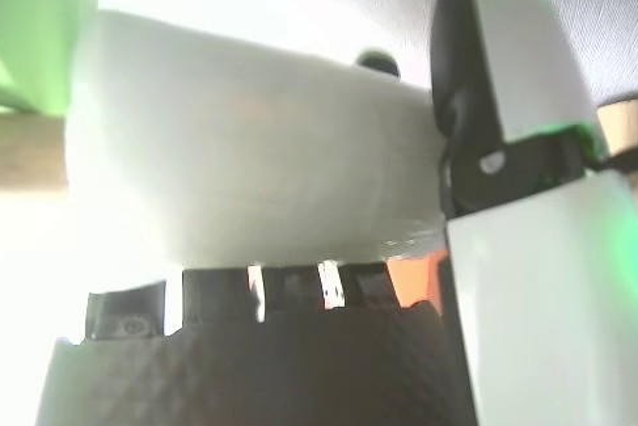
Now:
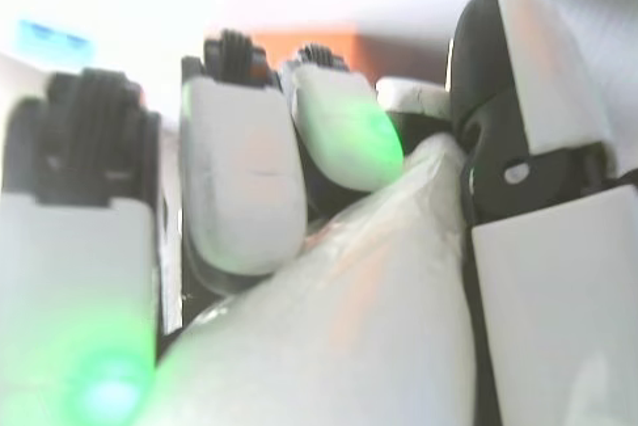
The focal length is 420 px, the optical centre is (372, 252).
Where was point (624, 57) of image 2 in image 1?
out of view
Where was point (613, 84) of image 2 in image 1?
out of view
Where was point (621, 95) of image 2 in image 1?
out of view
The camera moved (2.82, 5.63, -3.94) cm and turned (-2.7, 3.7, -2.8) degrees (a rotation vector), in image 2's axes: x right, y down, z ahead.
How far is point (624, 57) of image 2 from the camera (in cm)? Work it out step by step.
Match in image 1: out of view, so can't triangulate
Depth by eye ≈ 23.0 cm
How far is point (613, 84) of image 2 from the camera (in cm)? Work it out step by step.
Match in image 1: out of view, so can't triangulate
Depth by eye ≈ 26.3 cm
